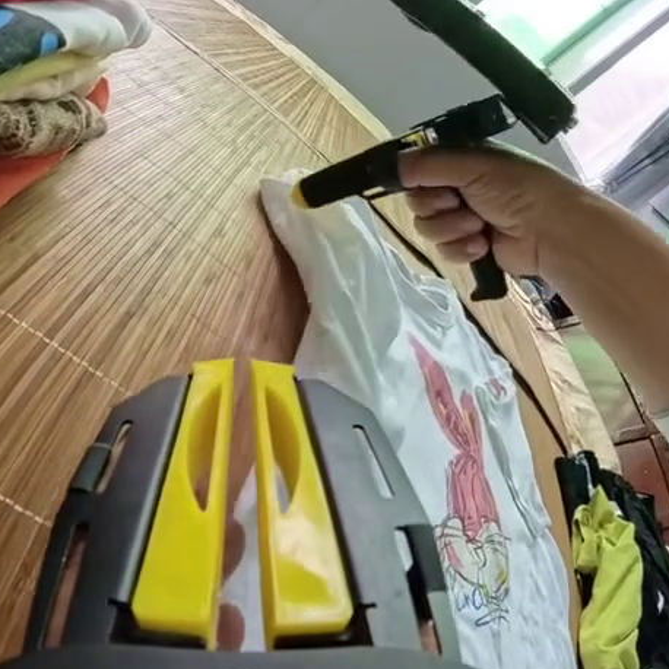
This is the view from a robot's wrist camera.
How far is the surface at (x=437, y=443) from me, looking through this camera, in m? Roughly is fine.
0.44 m.
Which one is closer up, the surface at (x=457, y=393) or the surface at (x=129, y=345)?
The surface at (x=129, y=345).
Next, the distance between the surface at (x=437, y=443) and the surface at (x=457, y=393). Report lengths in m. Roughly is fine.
0.13 m.
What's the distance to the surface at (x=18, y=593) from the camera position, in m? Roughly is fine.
0.10 m.
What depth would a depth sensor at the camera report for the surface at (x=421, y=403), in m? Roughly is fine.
0.46 m.
